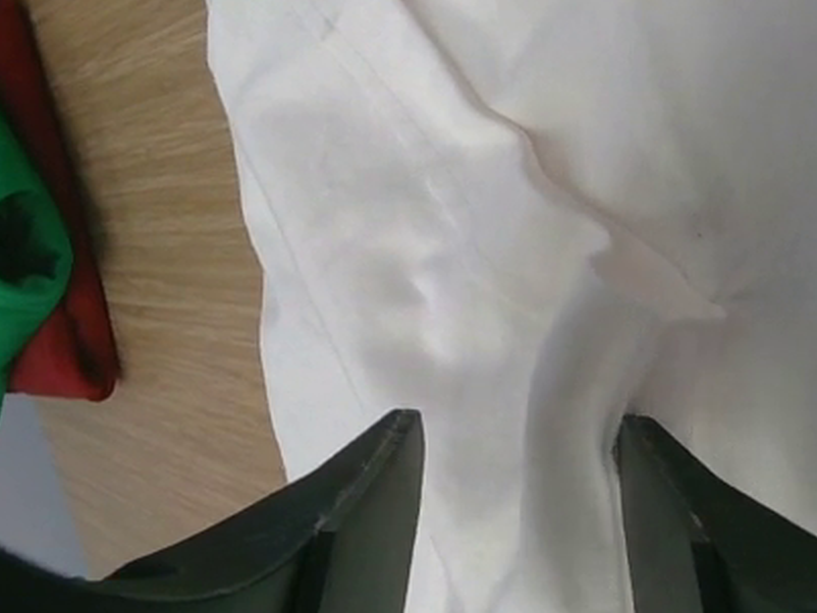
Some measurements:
Prompt: How far do the arm's fingertips sit from the white cloth at pixel (689, 153)? Report lengths in centimeters. No need to be exact.
Response: 6 centimeters

